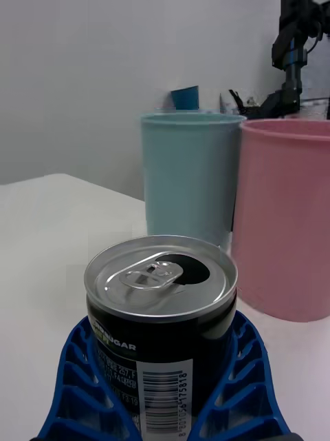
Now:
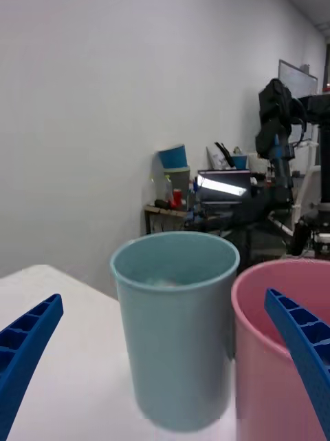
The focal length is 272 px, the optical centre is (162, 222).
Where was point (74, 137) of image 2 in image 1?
[89, 64]
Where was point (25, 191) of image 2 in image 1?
[40, 115]
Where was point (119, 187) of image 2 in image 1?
[131, 123]
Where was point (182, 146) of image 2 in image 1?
[196, 86]
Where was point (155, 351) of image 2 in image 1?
[172, 188]
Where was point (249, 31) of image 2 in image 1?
out of view
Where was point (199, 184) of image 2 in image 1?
hidden
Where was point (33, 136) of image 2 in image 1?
[49, 58]
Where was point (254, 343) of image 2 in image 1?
[256, 142]
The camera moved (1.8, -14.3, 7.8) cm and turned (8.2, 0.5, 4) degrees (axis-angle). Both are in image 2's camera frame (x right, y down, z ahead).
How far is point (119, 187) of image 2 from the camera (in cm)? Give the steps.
In image 1: (131, 123)
Lens distortion: small
With the camera's turn undone = (131, 123) rotated by (-8.2, -0.5, -4) degrees = (125, 167)
Shift in y = 167 − 187 = -20 px
Pixels from centre = 167 − 222 = -55 px
Depth = (focal length × move down − pixels from centre × move ahead) / shift = (272 × (-14.3) − (-55) × 7.8) / (-20) = (-3889.6 − (-429)) / (-20) = -3460.6 / (-20) = 173.0 cm
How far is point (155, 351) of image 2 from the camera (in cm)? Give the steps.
In image 1: (172, 188)
Lens distortion: small
With the camera's turn undone = (172, 188) rotated by (-8.2, -0.5, -4) degrees = (169, 227)
Shift in y = 227 − 351 = -124 px
Pixels from centre = 227 − 222 = 5 px
Depth = (focal length × move down − pixels from centre × move ahead) / shift = (272 × (-14.3) − 5 × 7.8) / (-124) = (-3889.6 − 39) / (-124) = -3928.6 / (-124) = 31.7 cm
